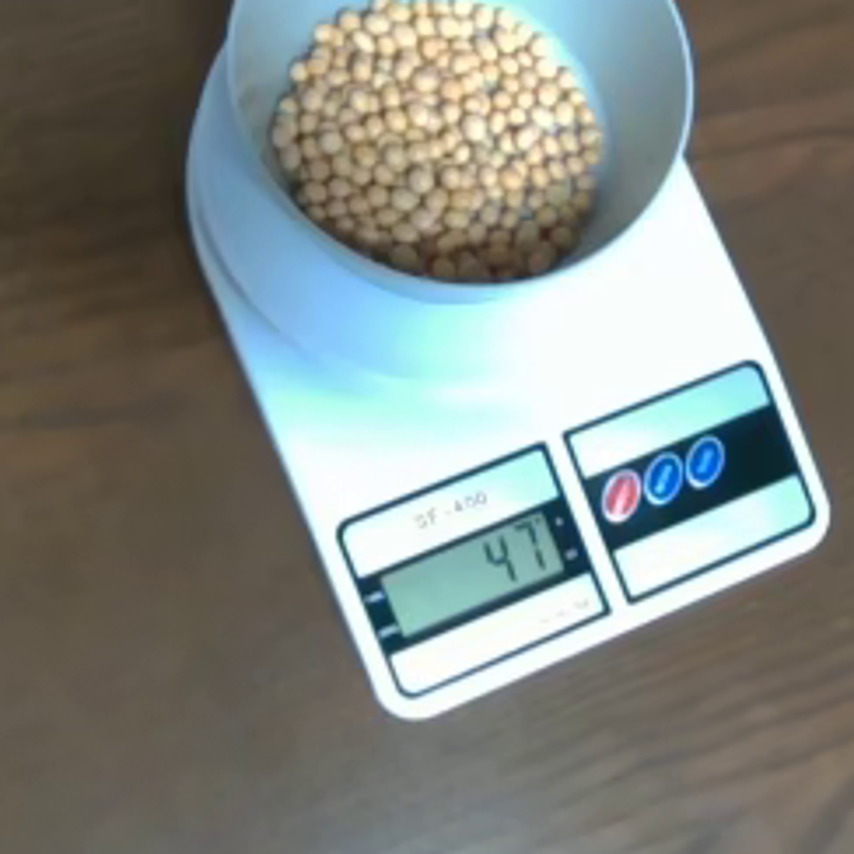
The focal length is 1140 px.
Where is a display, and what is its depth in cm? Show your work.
Pixel: (502, 561)
Edges: (394, 607), (555, 540)
Apparent size = sqrt((555 - 394)^2 + (607 - 540)^2) = 174 px
Physical size: about 5.2 cm
Depth = focal length * physical size / apparent size = 1140 * 5.2 / 174 = 34.1 cm
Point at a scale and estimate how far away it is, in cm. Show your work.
Pixel: (540, 446)
Edges: (265, 413), (713, 224)
Apparent size = sqrt((713 - 265)^2 + (413 - 224)^2) = 486 px
Physical size: about 15.1 cm
Depth = focal length * physical size / apparent size = 1140 * 15.1 / 486 = 35.4 cm
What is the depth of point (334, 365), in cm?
32.0
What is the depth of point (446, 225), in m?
0.32
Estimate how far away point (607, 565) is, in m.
0.34
